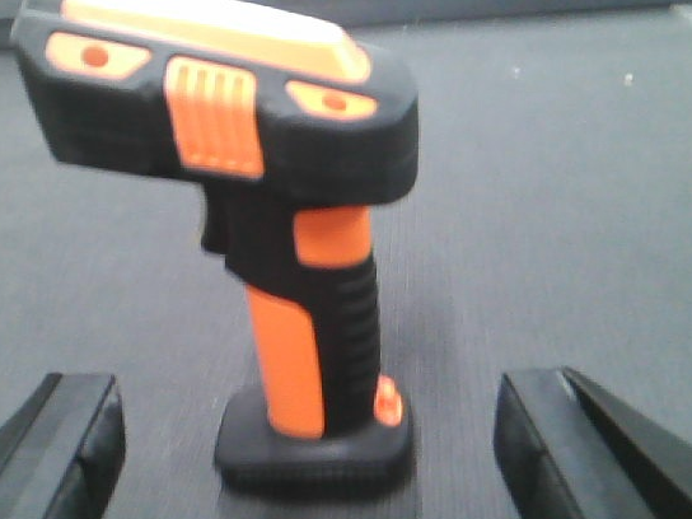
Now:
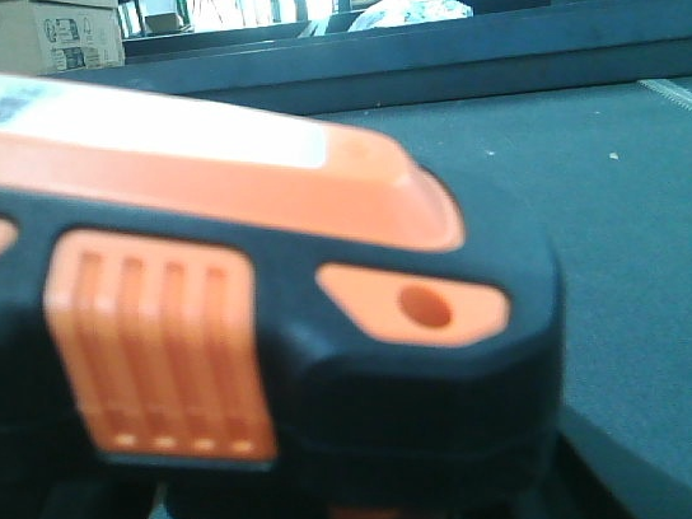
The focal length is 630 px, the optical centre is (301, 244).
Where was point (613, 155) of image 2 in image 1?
[629, 77]
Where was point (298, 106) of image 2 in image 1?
[339, 19]
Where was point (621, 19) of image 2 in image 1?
out of view
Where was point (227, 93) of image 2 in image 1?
[272, 4]
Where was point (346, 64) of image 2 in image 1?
out of view
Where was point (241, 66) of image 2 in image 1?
out of view
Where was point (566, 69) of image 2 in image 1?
out of view
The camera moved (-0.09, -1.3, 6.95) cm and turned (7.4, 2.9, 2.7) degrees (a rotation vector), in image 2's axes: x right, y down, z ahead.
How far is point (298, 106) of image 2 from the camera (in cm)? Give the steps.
Match in image 1: (339, 19)
Lens distortion: small
With the camera's turn undone = (339, 19) rotated by (-7.4, -2.9, -2.7) degrees = (298, 107)
Disparity in y = 107 - 106 = 1 px, too small to triangulate
Estimated depth ≈ 72.9 cm
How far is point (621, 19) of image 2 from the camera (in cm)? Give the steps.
Match in image 1: out of view, so can't triangulate
Estimated depth ≈ 65.8 cm
